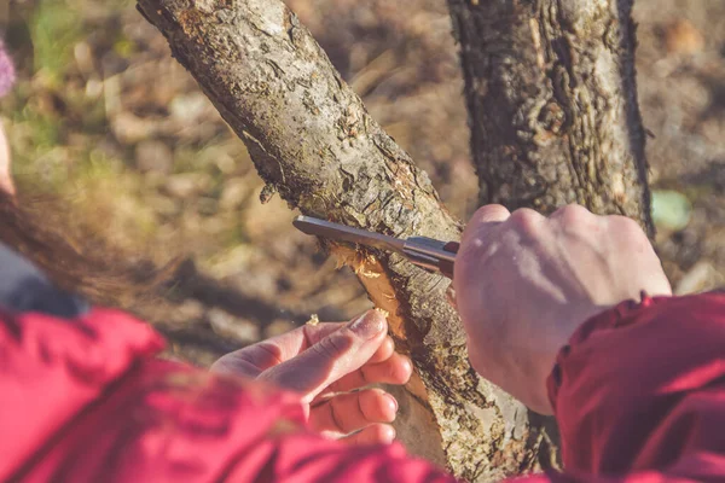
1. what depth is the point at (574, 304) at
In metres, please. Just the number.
0.431
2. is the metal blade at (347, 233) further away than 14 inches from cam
Yes
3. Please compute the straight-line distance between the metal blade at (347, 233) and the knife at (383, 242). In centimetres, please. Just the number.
2.1
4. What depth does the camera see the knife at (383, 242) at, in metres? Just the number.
0.525
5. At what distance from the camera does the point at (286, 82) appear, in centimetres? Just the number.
51.9
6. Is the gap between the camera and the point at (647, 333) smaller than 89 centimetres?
Yes
